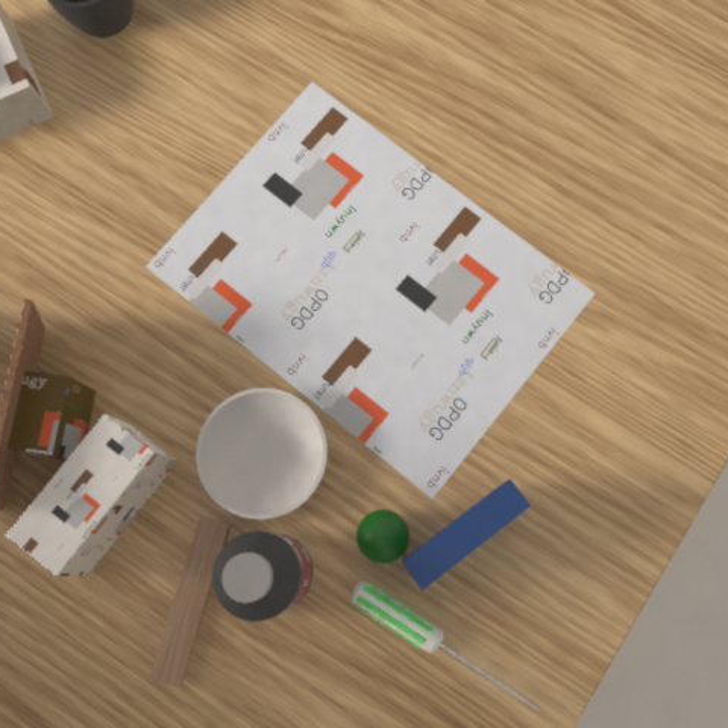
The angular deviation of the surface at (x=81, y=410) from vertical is 0 deg.
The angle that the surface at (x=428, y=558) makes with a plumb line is 90 deg.
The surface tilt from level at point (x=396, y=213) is 0 deg.
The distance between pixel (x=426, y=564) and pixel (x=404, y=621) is 72 millimetres.
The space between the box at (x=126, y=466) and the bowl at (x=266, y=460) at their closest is 19 millimetres.
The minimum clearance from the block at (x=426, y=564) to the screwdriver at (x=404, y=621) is 17 millimetres.
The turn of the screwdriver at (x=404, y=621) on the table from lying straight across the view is 33 deg.
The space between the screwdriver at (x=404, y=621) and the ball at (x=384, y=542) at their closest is 16 millimetres.
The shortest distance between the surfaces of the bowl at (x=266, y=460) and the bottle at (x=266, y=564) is 10 millimetres.
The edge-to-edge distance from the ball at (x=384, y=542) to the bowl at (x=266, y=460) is 41 millimetres.
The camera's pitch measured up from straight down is 12 deg.
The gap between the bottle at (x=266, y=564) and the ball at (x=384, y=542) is 37 millimetres.
